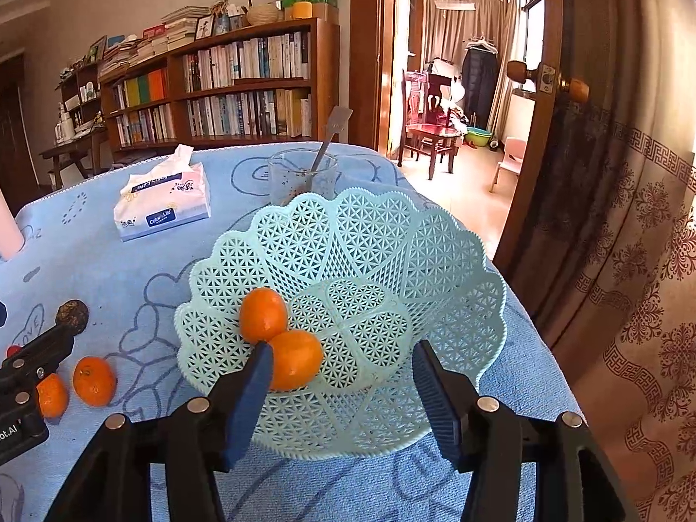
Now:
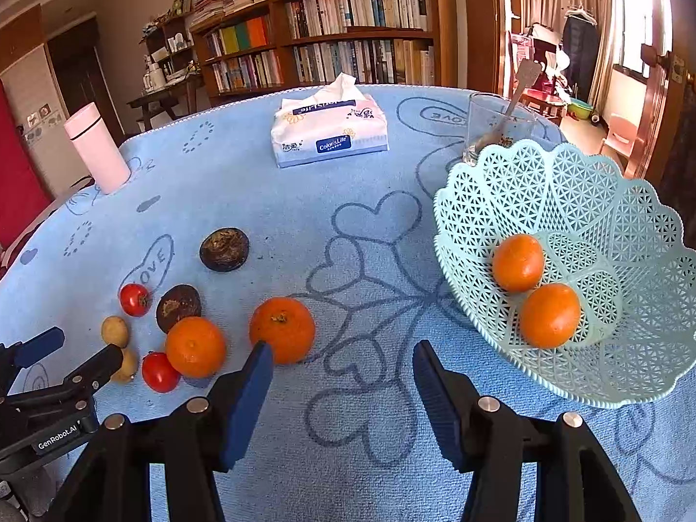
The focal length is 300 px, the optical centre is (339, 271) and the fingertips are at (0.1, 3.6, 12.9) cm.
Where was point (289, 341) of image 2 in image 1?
[93, 390]
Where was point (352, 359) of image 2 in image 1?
[139, 404]
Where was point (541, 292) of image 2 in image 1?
[277, 342]
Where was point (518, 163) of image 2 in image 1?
[298, 217]
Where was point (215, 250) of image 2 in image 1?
[63, 318]
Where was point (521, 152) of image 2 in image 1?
[300, 207]
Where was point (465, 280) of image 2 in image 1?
[216, 338]
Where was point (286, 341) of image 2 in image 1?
[91, 390]
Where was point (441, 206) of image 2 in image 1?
[198, 275]
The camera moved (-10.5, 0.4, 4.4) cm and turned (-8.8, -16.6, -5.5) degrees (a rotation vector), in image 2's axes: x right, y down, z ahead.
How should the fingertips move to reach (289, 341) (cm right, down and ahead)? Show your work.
Match in image 1: (93, 390)
Lens distortion: too large to triangulate
Depth by eye: about 15.6 cm
Right of the camera = (x - centre x) * depth / focal length = (289 - 339) * 15.6 / 300 = -2.6 cm
Down from the camera = (y - centre y) * depth / focal length = (341 - 271) * 15.6 / 300 = 3.6 cm
Offset = (right, down, depth) - fingertips = (-2.6, 3.6, 15.6) - (0.1, 3.6, 12.9) = (-2.7, 0.0, 2.7) cm
Would the fingertips close on that exact spot? no
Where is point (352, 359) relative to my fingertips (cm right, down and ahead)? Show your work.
Match in image 1: (139, 404)
Lens distortion: too large to triangulate
Depth by eye: about 17.0 cm
Right of the camera: about 0.7 cm
Down from the camera: about 5.2 cm
Offset = (right, down, depth) - fingertips = (0.7, 5.2, 17.0) - (0.1, 3.6, 12.9) = (0.6, 1.6, 4.1) cm
Would the fingertips close on that exact spot? no
